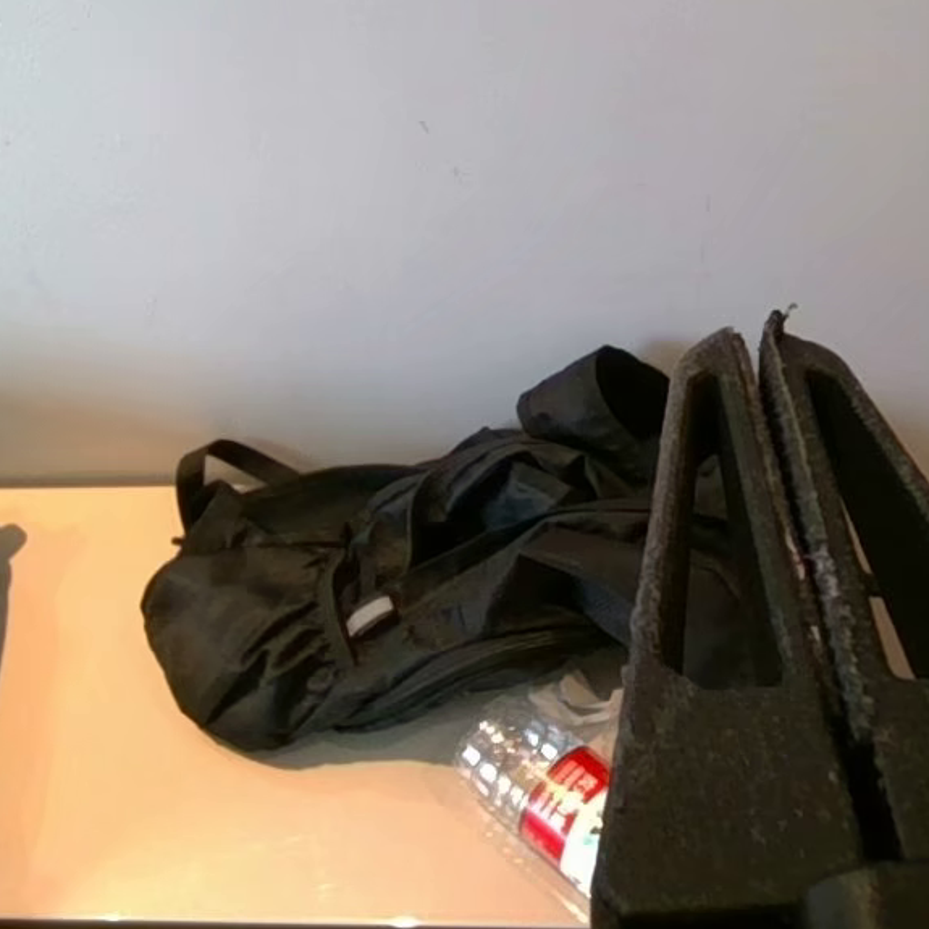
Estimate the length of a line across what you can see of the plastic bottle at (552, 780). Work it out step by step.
Actual size: about 7.1 cm
Edge pixels: (510, 830), (585, 742)
Apparent size = sqrt((585 - 510)^2 + (830 - 742)^2) = 116 px
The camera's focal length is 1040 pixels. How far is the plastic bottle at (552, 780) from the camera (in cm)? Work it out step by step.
Depth = focal length * actual size / apparent size = 1040 * 7.1 / 116 = 63.7 cm
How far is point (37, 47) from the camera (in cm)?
58.2
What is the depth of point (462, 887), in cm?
63.4
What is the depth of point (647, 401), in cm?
72.2
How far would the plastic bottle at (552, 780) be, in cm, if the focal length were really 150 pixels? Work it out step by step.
Depth = focal length * actual size / apparent size = 150 * 7.1 / 116 = 9.2 cm
